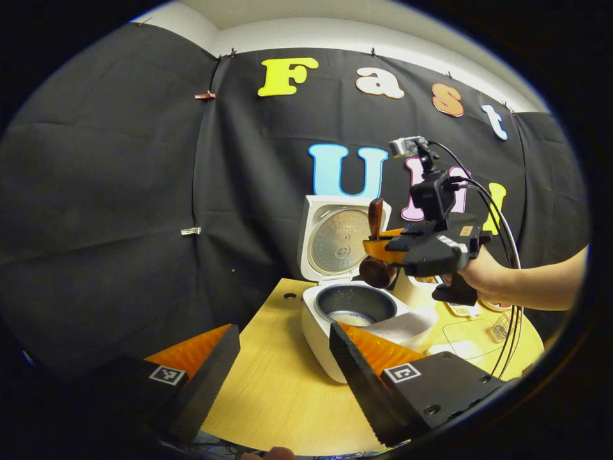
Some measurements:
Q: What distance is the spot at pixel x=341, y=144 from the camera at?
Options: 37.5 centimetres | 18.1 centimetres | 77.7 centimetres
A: 77.7 centimetres
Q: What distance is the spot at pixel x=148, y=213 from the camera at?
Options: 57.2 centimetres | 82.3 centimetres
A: 57.2 centimetres
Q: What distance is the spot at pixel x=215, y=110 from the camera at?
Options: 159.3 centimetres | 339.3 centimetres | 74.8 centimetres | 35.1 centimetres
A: 74.8 centimetres
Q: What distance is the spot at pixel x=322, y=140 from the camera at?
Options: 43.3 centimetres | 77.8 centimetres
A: 77.8 centimetres
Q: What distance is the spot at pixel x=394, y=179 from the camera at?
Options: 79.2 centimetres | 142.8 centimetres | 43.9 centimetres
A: 79.2 centimetres
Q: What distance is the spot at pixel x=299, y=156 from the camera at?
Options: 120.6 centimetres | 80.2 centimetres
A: 80.2 centimetres
